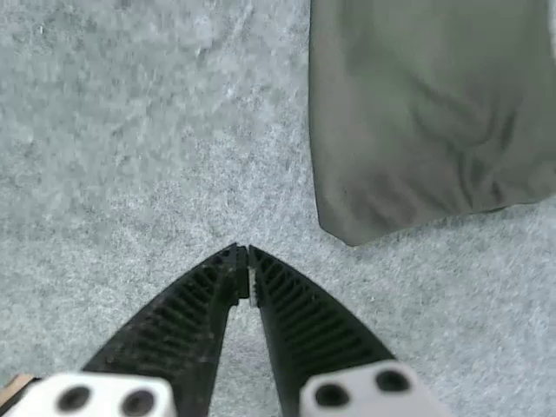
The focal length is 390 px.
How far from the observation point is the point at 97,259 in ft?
0.77

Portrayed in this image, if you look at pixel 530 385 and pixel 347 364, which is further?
pixel 530 385

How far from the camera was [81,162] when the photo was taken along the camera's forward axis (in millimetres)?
223

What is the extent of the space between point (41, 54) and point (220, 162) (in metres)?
0.11

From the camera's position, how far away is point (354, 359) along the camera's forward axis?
8.6 cm

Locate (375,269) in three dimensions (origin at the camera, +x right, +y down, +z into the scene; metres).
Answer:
(0.069, 0.044, 0.265)

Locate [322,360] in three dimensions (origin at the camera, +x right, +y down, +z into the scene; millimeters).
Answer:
(11, 34, 86)

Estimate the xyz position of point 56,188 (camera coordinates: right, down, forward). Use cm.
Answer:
(-12.2, -0.9, 22.3)

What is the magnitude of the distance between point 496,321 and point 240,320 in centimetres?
18.8

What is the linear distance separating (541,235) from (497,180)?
7.8 centimetres

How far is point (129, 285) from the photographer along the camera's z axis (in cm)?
23.8

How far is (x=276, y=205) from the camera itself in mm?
244

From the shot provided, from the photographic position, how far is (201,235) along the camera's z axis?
24.0 cm

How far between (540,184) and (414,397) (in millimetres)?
228

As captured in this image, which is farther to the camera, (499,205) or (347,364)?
(499,205)

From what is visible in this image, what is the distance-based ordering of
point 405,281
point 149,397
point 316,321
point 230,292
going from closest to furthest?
point 149,397
point 316,321
point 230,292
point 405,281

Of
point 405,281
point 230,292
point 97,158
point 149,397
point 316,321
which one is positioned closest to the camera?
point 149,397

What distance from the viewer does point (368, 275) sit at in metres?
0.27

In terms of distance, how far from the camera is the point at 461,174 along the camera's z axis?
23.9cm

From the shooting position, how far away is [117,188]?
228 mm

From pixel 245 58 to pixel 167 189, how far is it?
0.09 metres

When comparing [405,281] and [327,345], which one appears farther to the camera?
[405,281]

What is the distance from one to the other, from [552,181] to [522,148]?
0.03 meters
